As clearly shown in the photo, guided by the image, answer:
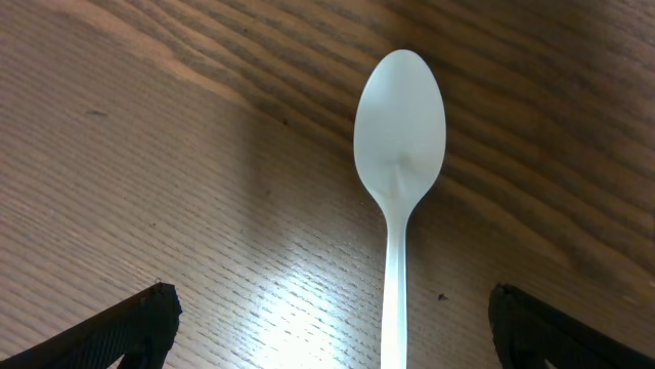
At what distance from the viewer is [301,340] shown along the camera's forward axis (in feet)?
0.507

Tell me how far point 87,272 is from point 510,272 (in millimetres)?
198

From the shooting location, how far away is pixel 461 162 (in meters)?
0.146

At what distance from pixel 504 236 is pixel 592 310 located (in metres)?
0.051

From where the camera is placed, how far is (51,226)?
0.159m

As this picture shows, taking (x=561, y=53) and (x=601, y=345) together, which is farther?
(x=561, y=53)

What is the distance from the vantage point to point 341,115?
0.148 metres

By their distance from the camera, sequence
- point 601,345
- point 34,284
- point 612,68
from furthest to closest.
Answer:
1. point 34,284
2. point 612,68
3. point 601,345

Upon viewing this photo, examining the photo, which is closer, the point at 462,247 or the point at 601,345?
the point at 601,345

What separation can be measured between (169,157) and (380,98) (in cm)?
10.0

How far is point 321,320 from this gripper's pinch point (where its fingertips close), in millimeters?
65

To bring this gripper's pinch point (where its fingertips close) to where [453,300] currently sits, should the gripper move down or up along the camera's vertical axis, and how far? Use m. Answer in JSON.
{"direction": "down", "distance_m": 0.018}

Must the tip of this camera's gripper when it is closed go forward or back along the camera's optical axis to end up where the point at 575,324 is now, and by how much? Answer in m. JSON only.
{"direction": "back", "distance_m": 0.027}

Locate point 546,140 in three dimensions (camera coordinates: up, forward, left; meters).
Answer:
(0.019, 0.143, -0.094)

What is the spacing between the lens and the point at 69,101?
0.511 ft

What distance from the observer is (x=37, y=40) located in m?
0.155

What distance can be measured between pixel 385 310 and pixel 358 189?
0.185 ft

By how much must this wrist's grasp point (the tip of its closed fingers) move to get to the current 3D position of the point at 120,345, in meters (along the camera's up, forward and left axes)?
(-0.001, -0.024, 0.045)

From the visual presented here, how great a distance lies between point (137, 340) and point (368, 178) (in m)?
0.097

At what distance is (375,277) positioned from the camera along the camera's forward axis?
0.151 m

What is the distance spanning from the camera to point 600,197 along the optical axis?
14.3 cm

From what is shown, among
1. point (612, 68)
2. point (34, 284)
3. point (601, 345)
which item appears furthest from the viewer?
point (34, 284)

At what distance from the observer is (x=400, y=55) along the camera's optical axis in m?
0.140

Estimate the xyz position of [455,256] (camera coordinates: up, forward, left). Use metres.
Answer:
(-0.032, 0.148, -0.056)

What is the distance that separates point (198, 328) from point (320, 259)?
0.068 meters

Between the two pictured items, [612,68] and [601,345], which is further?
[612,68]

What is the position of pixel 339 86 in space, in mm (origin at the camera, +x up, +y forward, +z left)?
(44, 147, -4)
